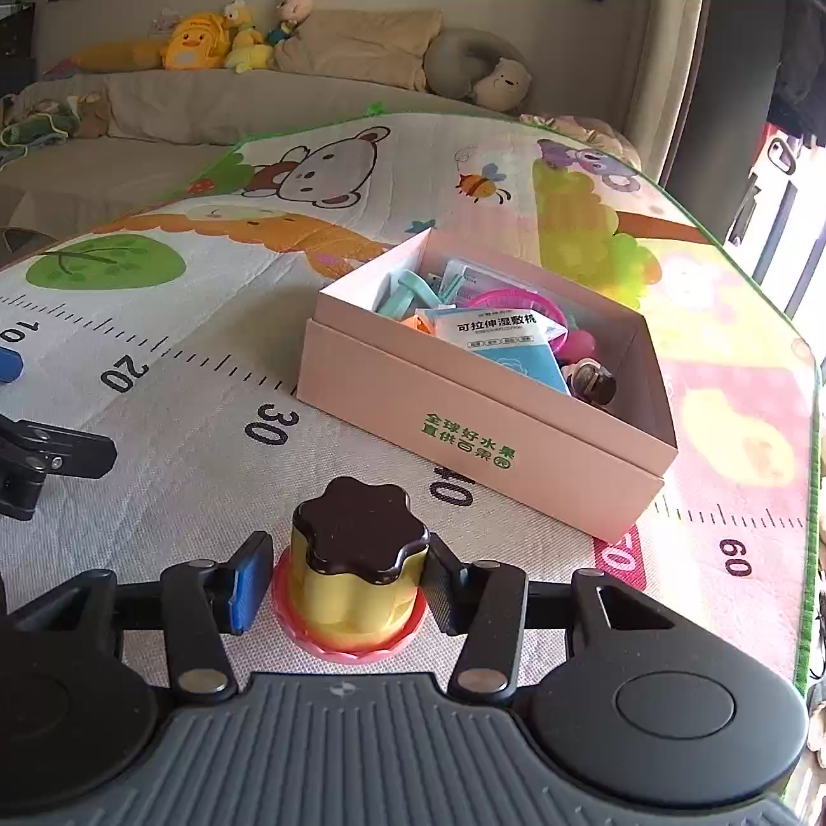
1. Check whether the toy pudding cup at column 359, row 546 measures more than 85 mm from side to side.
no
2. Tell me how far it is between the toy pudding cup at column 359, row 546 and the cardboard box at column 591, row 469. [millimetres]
143 mm
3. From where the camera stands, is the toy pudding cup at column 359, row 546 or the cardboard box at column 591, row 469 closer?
the toy pudding cup
